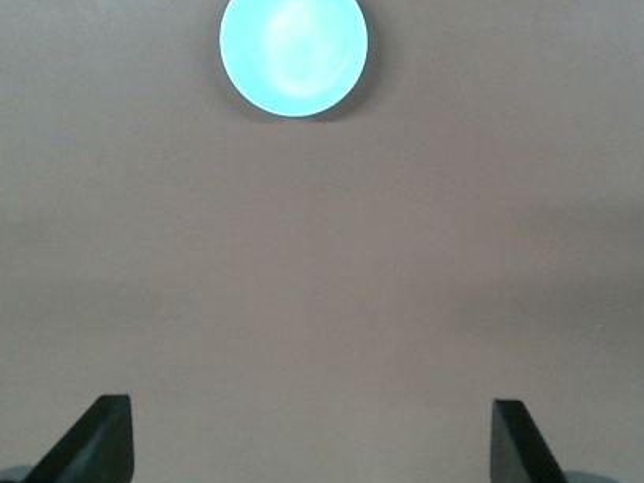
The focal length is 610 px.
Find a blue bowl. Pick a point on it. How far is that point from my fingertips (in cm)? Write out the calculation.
Where the fingertips would meet: pixel (317, 412), depth: about 16.4 cm
Blue bowl: pixel (297, 40), depth: about 52.7 cm
Ahead = object depth - fingertip depth = 52.7 - 16.4 = 36.3 cm
Right of the fingertips: about -4.1 cm
Down from the fingertips: about -18.9 cm
Total distance = sqrt(ahead^2 + right^2 + down^2) = sqrt(36.3^2 + (-4.1)^2 + (-18.9)^2) = 41.1 cm
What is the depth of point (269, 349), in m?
0.595
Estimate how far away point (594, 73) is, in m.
0.530
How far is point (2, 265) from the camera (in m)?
0.586
